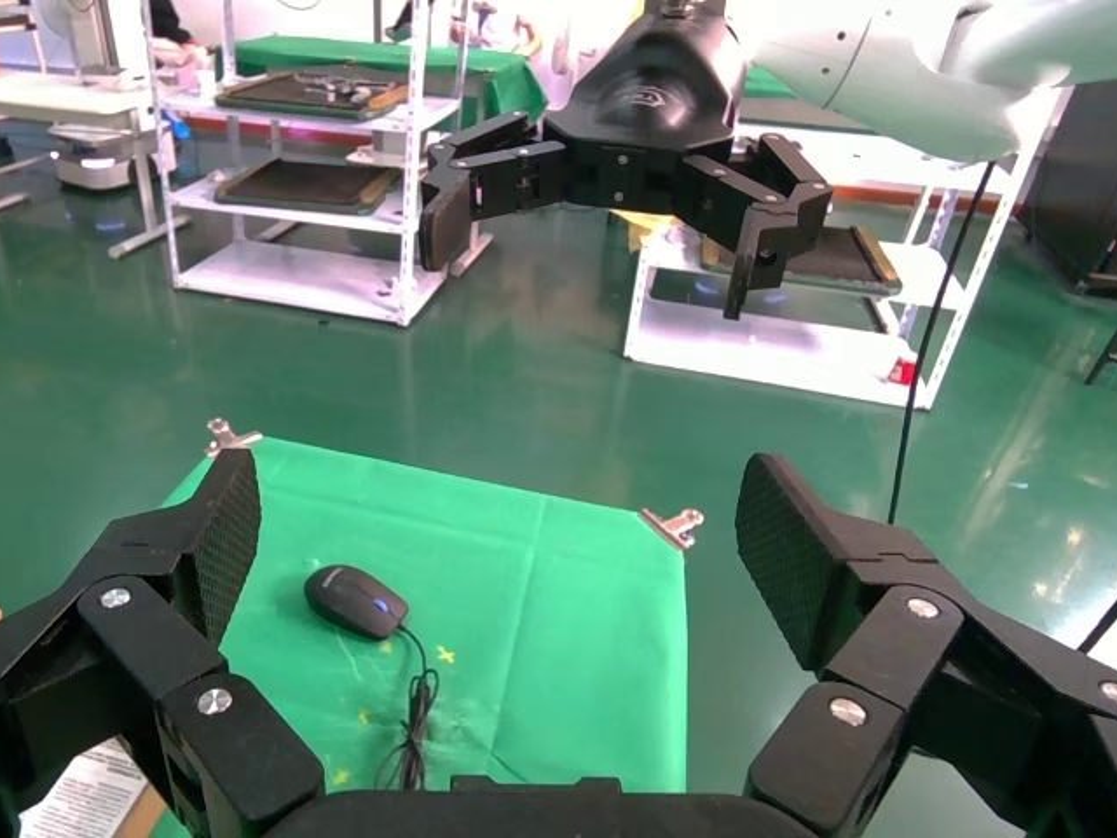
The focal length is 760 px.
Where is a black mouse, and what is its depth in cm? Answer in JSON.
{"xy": [349, 597], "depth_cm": 74.7}
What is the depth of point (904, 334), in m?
2.919
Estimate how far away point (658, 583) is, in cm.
84.4
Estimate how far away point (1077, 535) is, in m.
1.977
